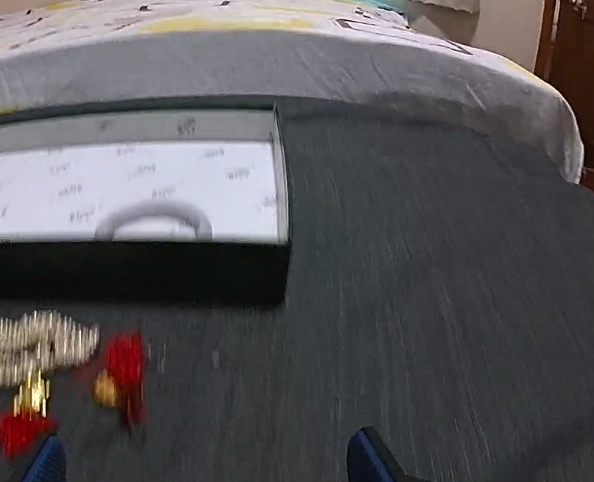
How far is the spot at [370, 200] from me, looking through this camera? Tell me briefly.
0.333 meters from the camera.
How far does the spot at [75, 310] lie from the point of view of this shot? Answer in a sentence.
I'd say 0.207 meters.
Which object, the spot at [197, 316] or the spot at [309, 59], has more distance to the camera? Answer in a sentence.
My answer is the spot at [309, 59].
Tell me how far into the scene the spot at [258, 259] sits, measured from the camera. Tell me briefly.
Around 0.211 meters.
